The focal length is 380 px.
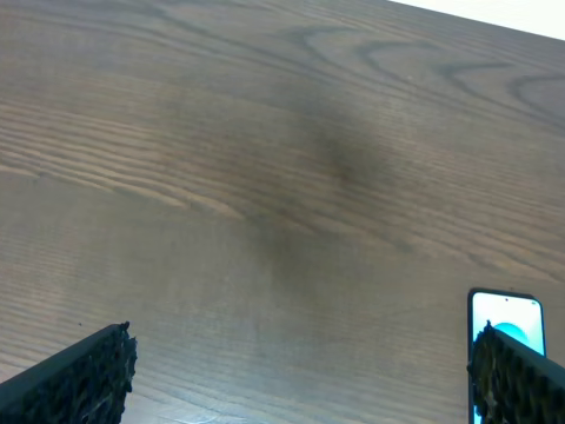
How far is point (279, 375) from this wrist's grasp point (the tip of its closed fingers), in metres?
0.28

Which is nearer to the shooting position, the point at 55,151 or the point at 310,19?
the point at 55,151

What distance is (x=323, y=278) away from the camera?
381 mm

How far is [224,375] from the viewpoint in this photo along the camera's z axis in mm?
349

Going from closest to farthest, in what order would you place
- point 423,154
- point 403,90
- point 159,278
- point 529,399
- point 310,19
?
point 529,399 → point 159,278 → point 423,154 → point 403,90 → point 310,19

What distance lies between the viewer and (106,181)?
1.336 ft

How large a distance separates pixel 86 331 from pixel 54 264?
7.3 centimetres

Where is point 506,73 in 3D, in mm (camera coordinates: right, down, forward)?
(294, -182, 481)

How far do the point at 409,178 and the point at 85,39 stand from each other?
16.36 inches

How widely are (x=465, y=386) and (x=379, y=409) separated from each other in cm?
8.7

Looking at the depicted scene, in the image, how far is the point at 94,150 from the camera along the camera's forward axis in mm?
419

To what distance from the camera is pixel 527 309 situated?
1.215ft

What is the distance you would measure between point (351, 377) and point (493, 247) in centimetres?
20.6

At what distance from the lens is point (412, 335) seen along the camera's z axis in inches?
14.38

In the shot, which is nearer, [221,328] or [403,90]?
[221,328]

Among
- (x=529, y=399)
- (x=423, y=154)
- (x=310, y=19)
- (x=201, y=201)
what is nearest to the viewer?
(x=529, y=399)

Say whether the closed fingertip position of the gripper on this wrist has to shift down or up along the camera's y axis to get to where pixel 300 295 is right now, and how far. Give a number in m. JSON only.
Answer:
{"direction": "down", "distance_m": 0.047}

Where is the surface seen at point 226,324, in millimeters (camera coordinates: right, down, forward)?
(-52, 106, 364)

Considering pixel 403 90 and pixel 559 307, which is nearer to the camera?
pixel 559 307

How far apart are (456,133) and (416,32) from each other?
0.16m

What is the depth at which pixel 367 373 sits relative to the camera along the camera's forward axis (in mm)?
353

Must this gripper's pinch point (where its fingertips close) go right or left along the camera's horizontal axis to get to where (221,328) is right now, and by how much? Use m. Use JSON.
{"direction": "left", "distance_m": 0.061}

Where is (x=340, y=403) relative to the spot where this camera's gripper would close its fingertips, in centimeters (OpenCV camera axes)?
(4.8, 14.0, 24.9)

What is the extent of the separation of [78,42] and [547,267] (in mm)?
594

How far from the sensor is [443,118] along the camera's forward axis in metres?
0.45

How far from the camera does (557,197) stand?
423 mm

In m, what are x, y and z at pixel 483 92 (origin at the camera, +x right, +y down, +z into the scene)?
(0.255, -0.152, 0.468)
